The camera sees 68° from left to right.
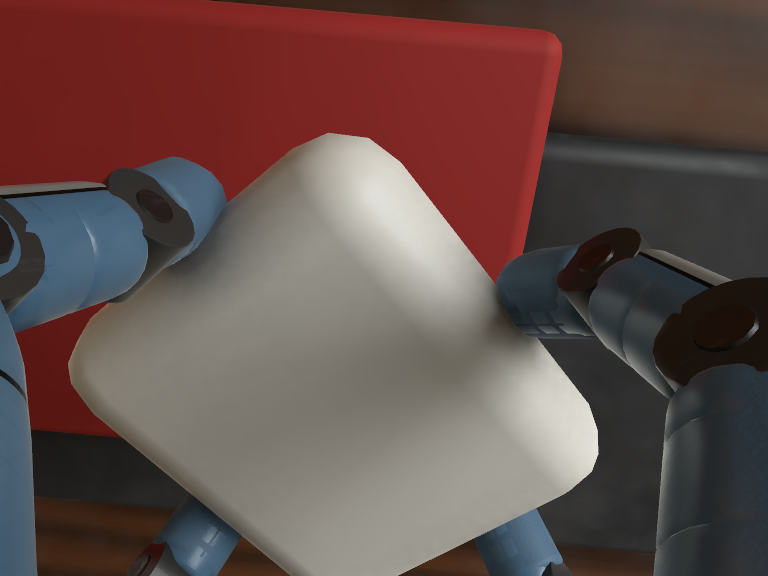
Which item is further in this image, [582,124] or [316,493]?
[582,124]

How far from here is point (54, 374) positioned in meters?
0.26

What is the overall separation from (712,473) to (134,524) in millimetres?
402

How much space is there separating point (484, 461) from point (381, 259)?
0.165ft

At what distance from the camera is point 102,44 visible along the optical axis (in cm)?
20.0

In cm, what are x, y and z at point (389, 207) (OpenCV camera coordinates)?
(0.1, -1.4, 10.1)

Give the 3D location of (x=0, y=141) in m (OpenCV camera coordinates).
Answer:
(-0.146, -0.056, 0.216)

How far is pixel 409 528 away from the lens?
0.13 meters

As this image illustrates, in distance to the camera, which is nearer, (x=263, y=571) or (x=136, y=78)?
(x=136, y=78)

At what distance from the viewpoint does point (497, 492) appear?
0.12m

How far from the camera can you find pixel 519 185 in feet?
0.70

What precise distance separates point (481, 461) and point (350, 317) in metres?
0.04

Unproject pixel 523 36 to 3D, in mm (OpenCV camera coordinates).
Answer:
(48, -86, 195)

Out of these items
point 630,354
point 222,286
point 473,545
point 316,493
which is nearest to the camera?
point 630,354

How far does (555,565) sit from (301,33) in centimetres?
17.9

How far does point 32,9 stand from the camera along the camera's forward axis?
196 mm

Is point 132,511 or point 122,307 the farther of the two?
point 132,511

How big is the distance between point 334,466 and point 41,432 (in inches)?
10.51

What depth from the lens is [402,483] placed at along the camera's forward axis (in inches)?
4.88

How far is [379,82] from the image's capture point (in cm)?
20.1

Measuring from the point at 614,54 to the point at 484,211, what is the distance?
0.301 ft

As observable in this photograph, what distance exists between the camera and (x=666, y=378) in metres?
0.07

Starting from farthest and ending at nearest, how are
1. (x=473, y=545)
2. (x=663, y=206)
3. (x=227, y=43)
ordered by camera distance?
(x=473, y=545)
(x=663, y=206)
(x=227, y=43)
